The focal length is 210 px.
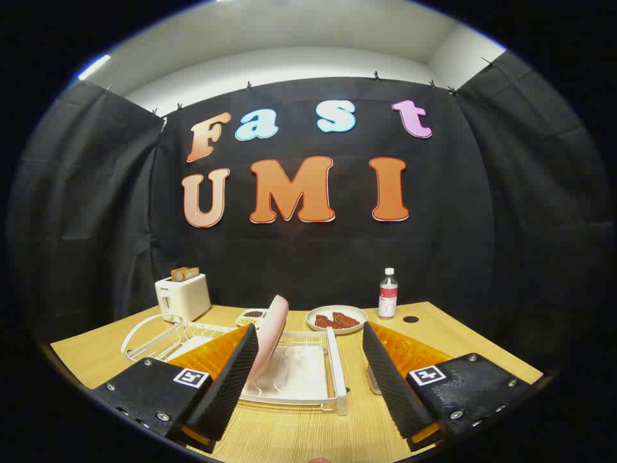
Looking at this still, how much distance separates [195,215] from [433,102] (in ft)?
4.562

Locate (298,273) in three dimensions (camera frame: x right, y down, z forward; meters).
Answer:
(-0.040, 0.194, 0.831)

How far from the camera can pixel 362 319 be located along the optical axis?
1.963 ft

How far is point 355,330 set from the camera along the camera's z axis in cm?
52.0

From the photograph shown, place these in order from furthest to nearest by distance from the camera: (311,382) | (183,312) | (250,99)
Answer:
(250,99)
(183,312)
(311,382)

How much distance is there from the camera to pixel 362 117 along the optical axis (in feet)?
2.663

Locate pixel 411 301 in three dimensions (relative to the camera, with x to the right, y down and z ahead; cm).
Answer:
(43.3, 33.2, 76.5)

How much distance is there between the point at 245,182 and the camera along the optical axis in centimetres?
86.9

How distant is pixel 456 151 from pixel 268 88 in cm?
102.5

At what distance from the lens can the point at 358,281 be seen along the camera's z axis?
799mm

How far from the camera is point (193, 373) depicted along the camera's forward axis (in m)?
0.060

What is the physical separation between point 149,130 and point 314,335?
1472mm

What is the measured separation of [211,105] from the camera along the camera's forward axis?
921mm

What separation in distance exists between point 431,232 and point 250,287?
811mm

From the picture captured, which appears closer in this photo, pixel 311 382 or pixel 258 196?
pixel 311 382

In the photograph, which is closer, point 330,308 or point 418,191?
point 330,308

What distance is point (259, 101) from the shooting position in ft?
2.892

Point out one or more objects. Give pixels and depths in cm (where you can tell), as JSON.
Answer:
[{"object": "wooden table", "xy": [464, 335], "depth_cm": 37.8}, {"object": "white toaster", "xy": [182, 295], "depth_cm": 54.3}, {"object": "pink plate", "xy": [273, 335]}, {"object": "white dish rack", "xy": [303, 377], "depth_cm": 31.4}, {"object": "white wire basket", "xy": [165, 337]}, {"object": "water bottle", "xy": [387, 294]}]
